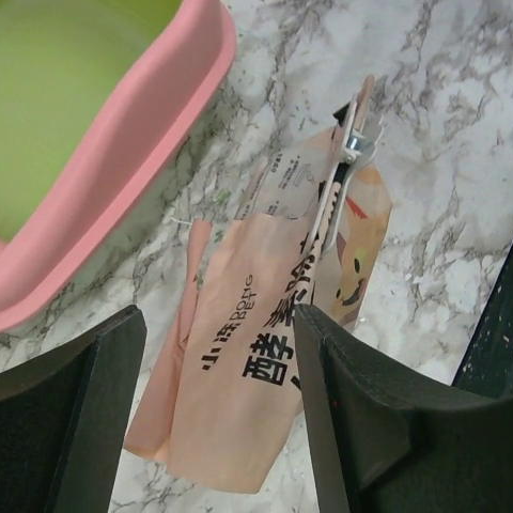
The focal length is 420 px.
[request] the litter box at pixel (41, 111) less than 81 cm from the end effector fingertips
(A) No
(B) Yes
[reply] B
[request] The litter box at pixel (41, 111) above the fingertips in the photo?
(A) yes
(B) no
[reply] A
